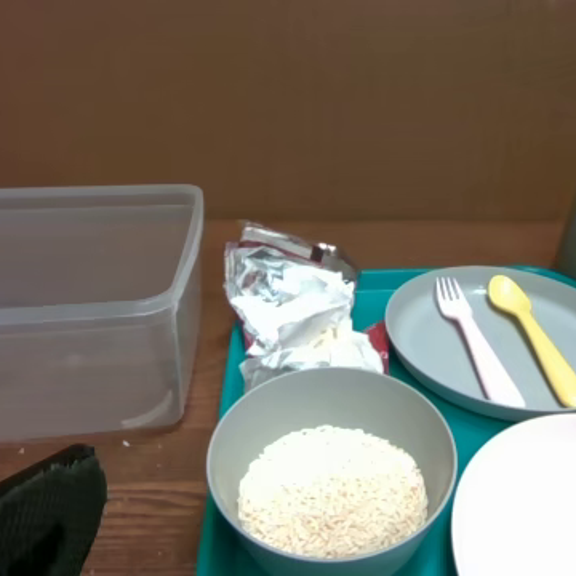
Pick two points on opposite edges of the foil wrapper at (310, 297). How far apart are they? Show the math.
Physical size ≈ 8.6 cm
Opposite edges: (237, 312), (354, 289)
Apparent size = sqrt((354 - 237)^2 + (312 - 289)^2) = 119 px
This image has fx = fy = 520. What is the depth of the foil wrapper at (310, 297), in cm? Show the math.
Depth = focal length * physical size / apparent size = 520 * 8.6 / 119 = 37.6 cm
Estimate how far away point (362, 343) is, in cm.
35.4
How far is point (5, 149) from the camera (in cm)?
58.0
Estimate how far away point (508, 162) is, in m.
0.601
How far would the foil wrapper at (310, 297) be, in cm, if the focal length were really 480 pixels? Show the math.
Depth = focal length * physical size / apparent size = 480 * 8.6 / 119 = 34.7 cm
